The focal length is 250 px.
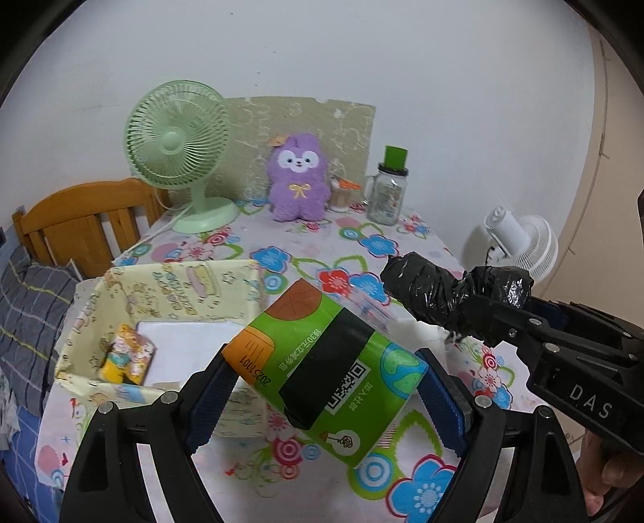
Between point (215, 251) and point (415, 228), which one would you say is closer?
point (215, 251)

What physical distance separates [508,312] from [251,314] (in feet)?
0.592

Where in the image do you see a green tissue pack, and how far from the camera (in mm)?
(306, 334), 100 mm

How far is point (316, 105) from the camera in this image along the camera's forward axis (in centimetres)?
49.8

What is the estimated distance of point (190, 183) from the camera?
15.82 inches

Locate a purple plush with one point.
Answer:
[296, 181]

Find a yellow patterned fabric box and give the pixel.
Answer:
(121, 290)

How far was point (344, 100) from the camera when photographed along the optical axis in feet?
1.621

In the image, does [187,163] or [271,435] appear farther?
[187,163]

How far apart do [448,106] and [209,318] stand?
2.494 feet

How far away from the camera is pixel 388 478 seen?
16.9 cm

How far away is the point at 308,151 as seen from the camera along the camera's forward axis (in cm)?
51.7

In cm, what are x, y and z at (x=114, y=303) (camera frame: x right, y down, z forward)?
(-24.8, 2.7, 21.4)

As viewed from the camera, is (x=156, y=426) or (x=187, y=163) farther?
(x=187, y=163)

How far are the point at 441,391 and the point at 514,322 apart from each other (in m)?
0.056

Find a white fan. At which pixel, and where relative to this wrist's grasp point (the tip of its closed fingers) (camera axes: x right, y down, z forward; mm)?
(519, 246), offset (616, -145, 466)

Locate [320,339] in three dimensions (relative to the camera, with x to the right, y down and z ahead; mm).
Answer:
(-2, 24, 99)

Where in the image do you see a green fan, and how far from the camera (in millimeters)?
(177, 141), 315 millimeters

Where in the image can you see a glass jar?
(389,193)

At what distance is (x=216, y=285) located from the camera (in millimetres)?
252

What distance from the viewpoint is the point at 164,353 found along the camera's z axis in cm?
24.2

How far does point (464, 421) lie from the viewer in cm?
6.3

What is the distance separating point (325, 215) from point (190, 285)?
400mm
